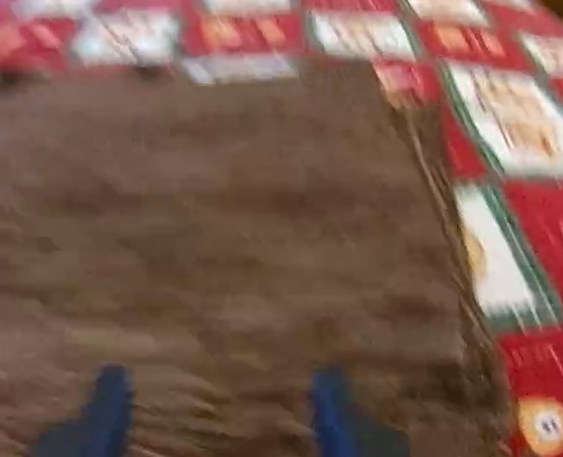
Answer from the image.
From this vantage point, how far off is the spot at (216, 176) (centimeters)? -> 26 centimeters
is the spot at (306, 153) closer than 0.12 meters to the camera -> no
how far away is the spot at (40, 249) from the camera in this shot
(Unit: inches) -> 9 inches
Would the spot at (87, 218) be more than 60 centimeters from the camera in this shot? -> no
